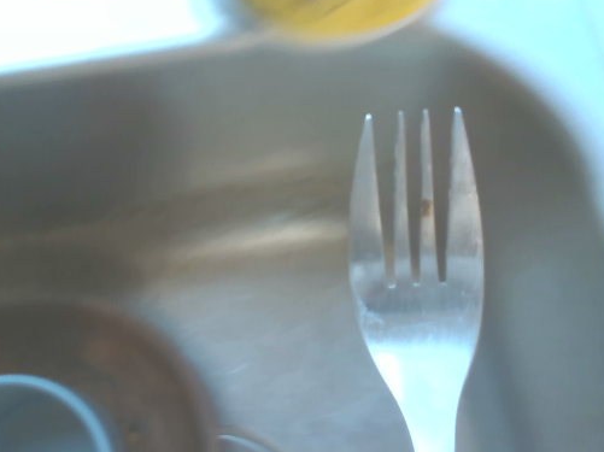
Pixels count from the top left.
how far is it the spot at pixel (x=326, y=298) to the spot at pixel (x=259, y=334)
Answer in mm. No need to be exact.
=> 42
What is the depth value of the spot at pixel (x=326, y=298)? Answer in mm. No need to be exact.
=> 408
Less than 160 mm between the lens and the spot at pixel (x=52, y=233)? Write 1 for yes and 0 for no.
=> 0
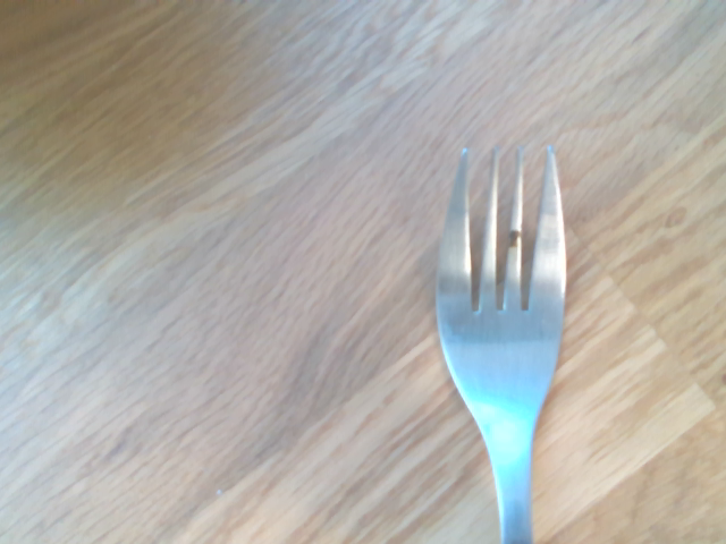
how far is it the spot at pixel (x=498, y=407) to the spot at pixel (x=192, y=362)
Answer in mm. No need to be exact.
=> 67
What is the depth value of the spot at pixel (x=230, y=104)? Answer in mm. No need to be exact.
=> 162
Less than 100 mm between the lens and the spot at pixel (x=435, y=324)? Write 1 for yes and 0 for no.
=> 0
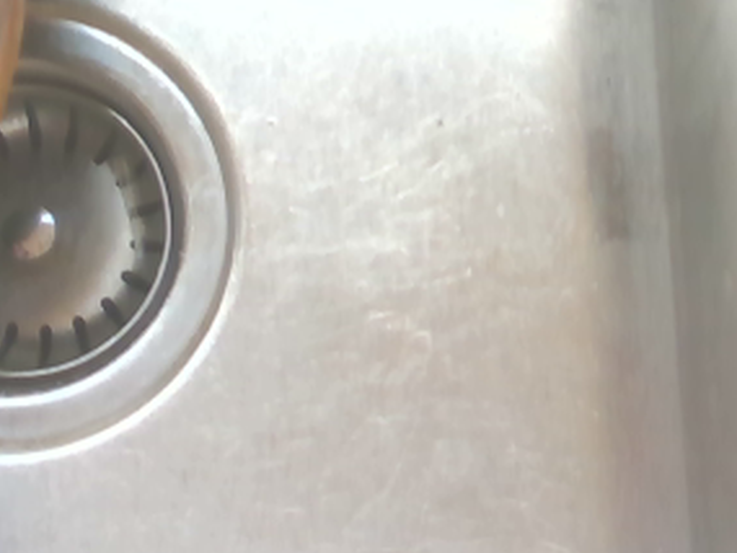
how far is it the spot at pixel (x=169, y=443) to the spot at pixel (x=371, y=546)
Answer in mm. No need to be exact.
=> 55
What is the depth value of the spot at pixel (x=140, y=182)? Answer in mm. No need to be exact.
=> 388
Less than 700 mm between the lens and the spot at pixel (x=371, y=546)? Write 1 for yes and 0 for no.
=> 1
